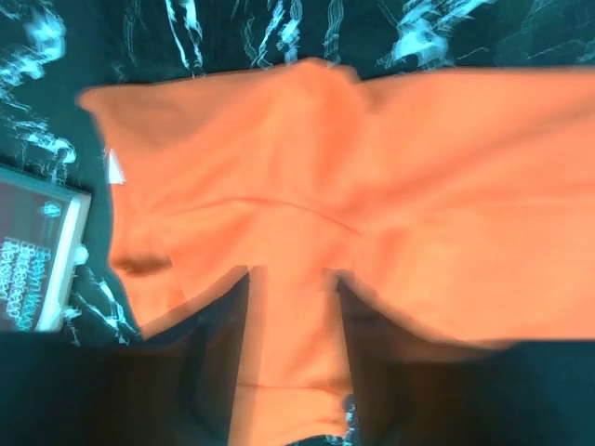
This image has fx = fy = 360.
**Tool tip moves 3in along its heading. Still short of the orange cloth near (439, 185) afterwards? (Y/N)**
Y.

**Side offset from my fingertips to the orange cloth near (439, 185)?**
For the orange cloth near (439, 185): 111mm to the right.

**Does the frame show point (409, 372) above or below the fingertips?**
In the frame, point (409, 372) is below the fingertips.

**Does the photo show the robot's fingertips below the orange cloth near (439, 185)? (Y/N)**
Y.

